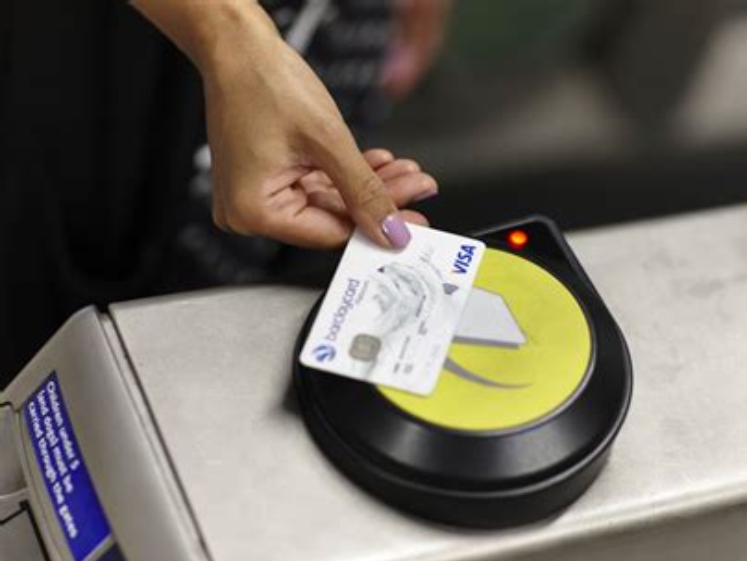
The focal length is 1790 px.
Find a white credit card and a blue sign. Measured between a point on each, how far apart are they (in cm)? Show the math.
White credit card: at (394, 310), depth ≈ 75.4 cm
Blue sign: at (65, 471), depth ≈ 73.4 cm
Offset in the image plane ≈ 15.0 cm
Depth offset = 75.4 - 73.4 = 2.0 cm
Straight-line distance = √(offset in the image plane² + depth offset²) = √(15.0² + 2.0²) = 15.1 cm
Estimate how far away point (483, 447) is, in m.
0.712
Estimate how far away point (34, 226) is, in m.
1.045
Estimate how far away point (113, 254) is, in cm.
109.3
